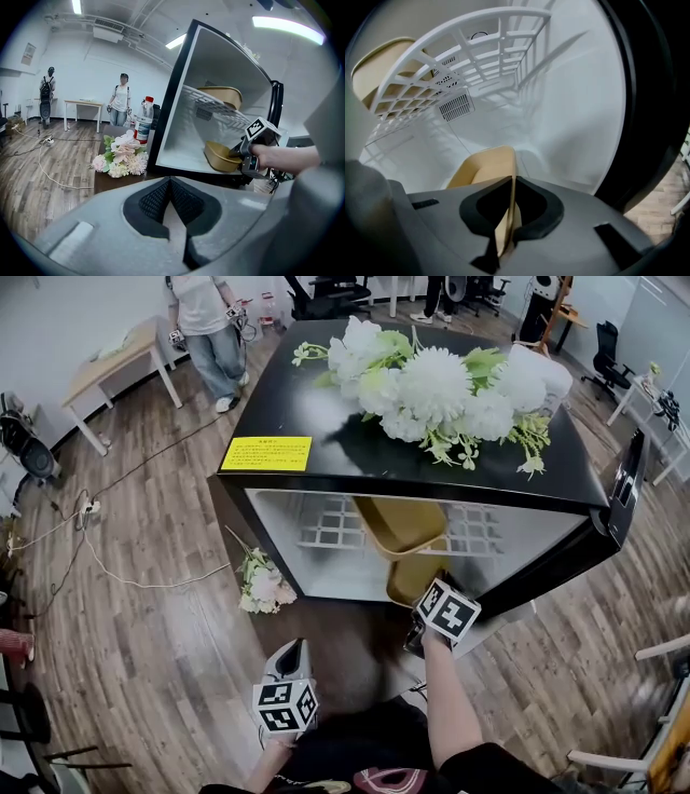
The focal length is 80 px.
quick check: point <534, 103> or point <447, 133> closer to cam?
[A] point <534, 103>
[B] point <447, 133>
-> [A] point <534, 103>
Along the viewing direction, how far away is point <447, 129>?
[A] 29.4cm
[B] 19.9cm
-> [B] 19.9cm
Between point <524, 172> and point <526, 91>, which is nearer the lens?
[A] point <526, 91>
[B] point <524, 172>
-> [A] point <526, 91>
